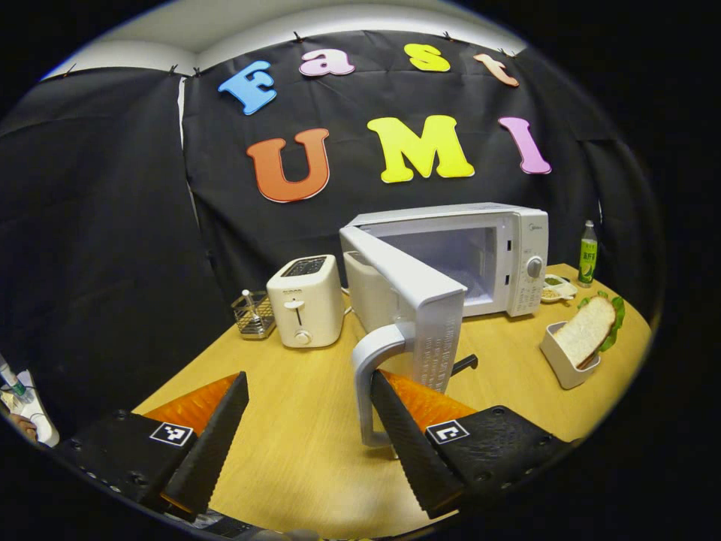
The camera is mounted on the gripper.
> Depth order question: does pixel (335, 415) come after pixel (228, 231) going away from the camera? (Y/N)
N
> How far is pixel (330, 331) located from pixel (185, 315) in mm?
That's roughly 599 mm.
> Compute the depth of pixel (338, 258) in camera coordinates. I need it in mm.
Looks like 803 mm.
